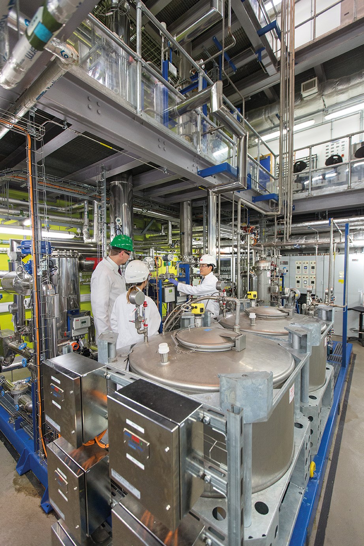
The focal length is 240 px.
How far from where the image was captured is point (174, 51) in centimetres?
444

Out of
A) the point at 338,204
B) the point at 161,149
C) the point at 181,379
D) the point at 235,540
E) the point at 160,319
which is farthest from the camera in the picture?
the point at 338,204

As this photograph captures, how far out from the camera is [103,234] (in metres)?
3.24

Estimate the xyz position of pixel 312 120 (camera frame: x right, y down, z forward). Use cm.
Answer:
(366, -429, 665)

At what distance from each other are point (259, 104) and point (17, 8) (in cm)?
688

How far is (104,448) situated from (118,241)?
6.34 ft

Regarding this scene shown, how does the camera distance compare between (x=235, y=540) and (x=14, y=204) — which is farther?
(x=14, y=204)

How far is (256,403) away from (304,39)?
7525 mm

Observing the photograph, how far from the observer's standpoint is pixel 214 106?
210cm

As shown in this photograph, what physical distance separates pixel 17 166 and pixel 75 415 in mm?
3324

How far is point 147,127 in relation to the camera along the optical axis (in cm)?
228

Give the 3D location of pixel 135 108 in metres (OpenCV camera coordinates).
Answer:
(-0.40, -1.43, 2.04)

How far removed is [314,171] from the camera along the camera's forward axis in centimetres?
463

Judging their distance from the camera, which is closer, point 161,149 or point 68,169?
point 161,149

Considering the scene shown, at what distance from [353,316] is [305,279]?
55.3 inches

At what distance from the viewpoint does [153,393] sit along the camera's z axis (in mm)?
816

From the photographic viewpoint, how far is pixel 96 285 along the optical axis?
2432 millimetres

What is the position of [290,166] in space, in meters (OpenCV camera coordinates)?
(1.77, -1.74, 3.85)

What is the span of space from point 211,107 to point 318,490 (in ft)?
9.55

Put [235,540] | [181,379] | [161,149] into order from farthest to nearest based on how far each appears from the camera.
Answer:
1. [161,149]
2. [181,379]
3. [235,540]

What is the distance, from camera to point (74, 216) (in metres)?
5.02

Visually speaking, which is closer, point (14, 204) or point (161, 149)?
point (161, 149)

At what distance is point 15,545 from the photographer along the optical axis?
56.7 inches
